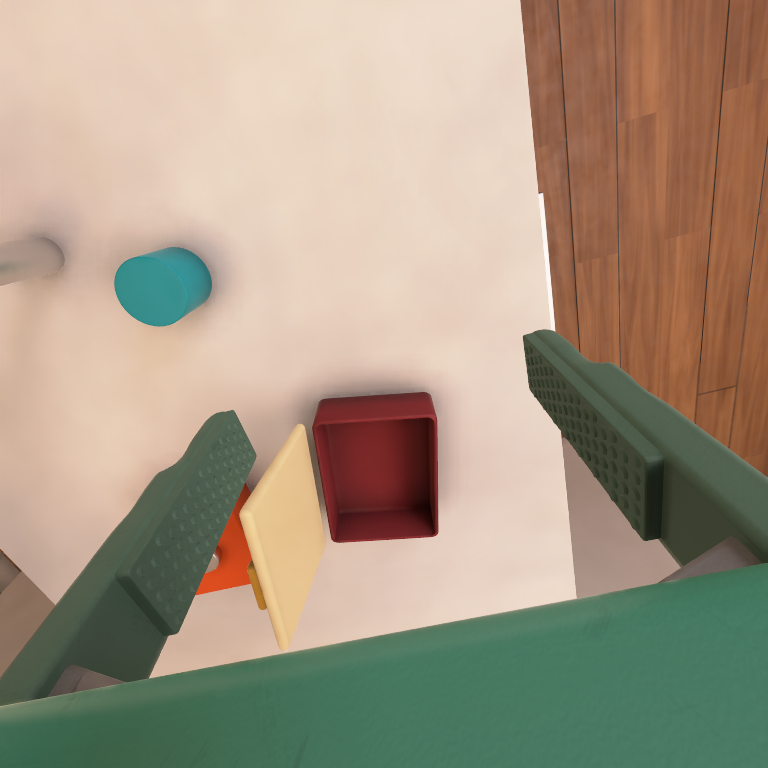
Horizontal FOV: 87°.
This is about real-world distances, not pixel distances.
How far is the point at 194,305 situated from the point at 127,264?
55mm

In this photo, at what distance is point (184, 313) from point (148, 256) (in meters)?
0.048

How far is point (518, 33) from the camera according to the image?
29.6 cm

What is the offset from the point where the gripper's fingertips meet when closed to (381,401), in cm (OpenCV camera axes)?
(-0.1, 1.2, 26.2)

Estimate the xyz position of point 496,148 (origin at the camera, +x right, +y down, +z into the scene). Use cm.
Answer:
(9.2, -19.2, 32.8)

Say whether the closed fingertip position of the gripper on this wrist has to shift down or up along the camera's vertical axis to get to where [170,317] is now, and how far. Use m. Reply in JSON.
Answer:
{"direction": "up", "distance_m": 0.060}

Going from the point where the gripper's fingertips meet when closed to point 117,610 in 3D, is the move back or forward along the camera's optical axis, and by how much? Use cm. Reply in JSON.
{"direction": "back", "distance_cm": 6.2}

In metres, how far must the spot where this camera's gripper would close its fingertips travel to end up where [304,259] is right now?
0.257

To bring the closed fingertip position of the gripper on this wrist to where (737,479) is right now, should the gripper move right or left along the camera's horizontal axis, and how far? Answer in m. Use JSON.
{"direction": "right", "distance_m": 0.057}

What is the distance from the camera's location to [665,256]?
119.7cm

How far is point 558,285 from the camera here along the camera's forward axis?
122.9 centimetres

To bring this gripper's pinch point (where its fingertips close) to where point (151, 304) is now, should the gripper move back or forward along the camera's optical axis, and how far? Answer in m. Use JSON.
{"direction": "forward", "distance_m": 0.178}

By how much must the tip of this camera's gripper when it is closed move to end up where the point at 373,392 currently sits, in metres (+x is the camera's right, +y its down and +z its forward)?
(-0.010, 0.003, 0.278)

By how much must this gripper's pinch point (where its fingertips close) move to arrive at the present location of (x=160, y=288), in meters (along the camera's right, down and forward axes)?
(-0.176, -0.081, 0.172)

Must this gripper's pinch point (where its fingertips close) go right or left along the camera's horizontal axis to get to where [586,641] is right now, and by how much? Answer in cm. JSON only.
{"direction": "right", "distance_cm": 2.1}

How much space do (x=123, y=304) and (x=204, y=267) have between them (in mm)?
73

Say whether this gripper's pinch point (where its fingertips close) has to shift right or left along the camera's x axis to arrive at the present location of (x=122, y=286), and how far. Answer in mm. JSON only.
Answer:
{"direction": "left", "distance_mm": 205}

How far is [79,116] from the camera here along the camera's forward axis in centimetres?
31.4

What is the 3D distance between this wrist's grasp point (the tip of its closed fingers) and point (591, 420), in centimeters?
7.3

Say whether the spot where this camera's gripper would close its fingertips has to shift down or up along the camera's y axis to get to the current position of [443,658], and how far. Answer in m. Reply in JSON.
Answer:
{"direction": "down", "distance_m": 0.022}
